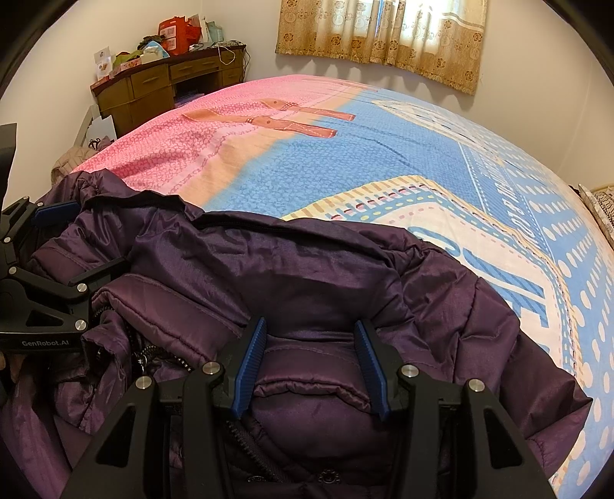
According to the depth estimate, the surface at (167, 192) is 17.7 centimetres from the camera.
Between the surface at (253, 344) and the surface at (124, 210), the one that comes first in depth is the surface at (253, 344).
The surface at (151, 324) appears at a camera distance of 9.0 centimetres.
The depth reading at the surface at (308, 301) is 10.5 centimetres.
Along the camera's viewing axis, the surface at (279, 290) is 10.5 centimetres out.
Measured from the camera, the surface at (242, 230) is 11.9 centimetres away.
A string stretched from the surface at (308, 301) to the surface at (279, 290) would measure 1.4 centimetres.
